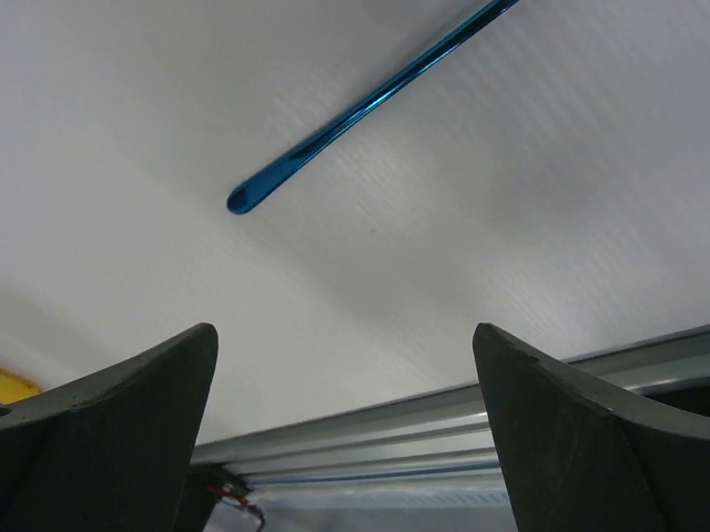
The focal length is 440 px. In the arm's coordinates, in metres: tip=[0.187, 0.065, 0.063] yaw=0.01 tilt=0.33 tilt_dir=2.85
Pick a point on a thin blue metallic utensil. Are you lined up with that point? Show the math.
Thin blue metallic utensil: at (270, 177)
Spot straight below the gripper: (384, 233)
Error right in the image ≈ -0.050 m
Error up in the image ≈ 0.019 m
Image right, in the arm's axes = (cos(yaw), sin(yaw)) = (cos(0.01), sin(0.01)) = (1.000, 0.010)
Image up, in the arm's axes = (-sin(yaw), cos(yaw)) = (-0.010, 1.000)
Move = error right × image right + error up × image up = -0.050 × (1.000, 0.010) + 0.019 × (-0.010, 1.000) = (-0.050, 0.018) m
Goal = tip + move = (0.187, 0.065) + (-0.050, 0.018) = (0.137, 0.083) m
Length of the move = √((-0.050)² + 0.018²) = 0.053 m
Lined up (within 0.02 m)? 0.053 ≥ 0.02, so no
